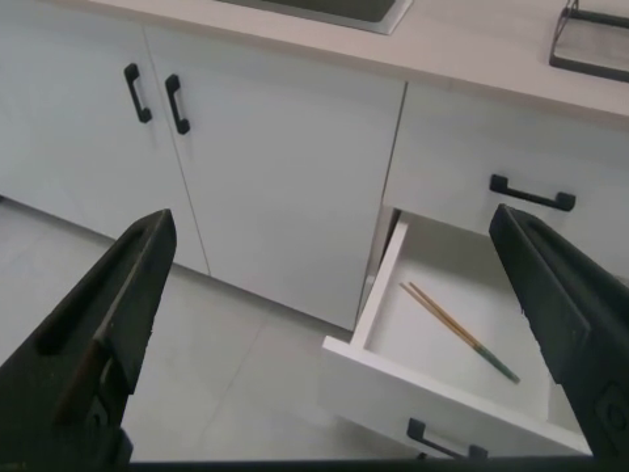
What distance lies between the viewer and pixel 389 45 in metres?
0.50

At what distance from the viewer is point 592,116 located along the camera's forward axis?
17.41 inches

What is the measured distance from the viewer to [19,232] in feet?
3.91

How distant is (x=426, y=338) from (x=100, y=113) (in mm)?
664

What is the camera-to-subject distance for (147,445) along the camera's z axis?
2.921 feet

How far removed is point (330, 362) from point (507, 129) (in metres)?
0.34

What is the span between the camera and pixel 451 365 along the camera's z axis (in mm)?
675

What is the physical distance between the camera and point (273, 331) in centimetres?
104.9

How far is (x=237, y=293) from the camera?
3.632 feet

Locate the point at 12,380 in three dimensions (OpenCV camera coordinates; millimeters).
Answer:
(-51, 25, 72)

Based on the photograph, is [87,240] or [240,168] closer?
[240,168]

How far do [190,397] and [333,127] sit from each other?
689 millimetres

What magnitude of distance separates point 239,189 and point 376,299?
31.6cm

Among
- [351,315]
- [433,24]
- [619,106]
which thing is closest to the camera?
[619,106]

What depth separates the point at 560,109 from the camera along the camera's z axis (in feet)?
1.47

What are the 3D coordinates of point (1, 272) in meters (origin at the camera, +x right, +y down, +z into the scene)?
(-0.824, 0.095, 1.116)

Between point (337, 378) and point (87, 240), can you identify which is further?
point (87, 240)

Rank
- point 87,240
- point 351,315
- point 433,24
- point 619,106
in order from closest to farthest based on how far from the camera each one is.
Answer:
1. point 619,106
2. point 433,24
3. point 351,315
4. point 87,240

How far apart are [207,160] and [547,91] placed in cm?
50.0

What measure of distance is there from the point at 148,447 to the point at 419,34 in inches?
35.47

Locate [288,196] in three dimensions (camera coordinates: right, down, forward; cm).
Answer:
(-4.5, -6.6, 71.6)

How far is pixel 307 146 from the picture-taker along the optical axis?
622 mm

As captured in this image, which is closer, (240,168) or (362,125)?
(362,125)
